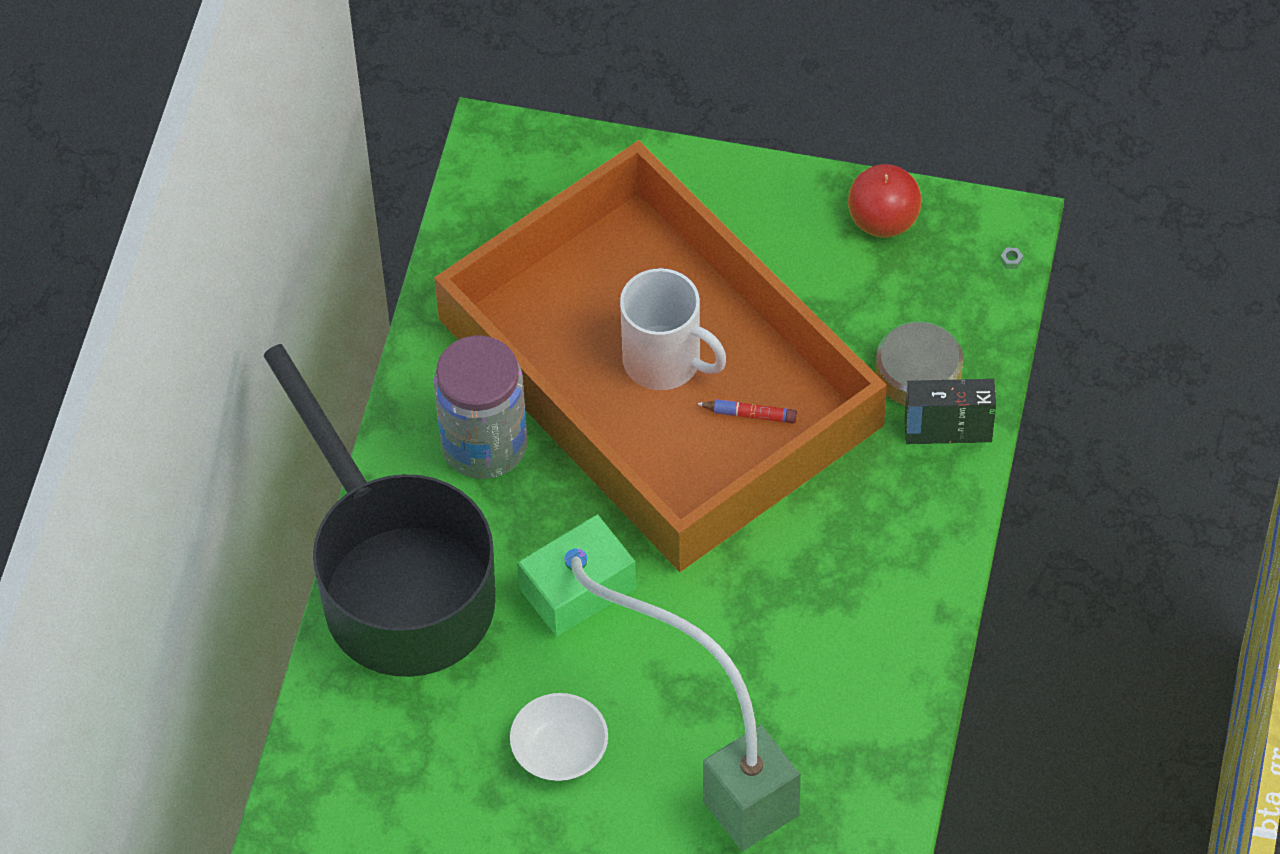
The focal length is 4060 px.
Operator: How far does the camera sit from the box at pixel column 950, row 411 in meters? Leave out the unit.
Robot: 3.93
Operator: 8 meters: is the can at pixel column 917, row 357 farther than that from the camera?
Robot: no
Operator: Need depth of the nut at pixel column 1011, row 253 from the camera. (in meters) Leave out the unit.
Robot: 4.09
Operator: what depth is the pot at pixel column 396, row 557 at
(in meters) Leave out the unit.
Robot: 3.92
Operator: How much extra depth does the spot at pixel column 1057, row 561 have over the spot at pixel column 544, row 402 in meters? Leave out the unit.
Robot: 0.97
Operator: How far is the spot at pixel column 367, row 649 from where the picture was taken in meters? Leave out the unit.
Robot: 3.82
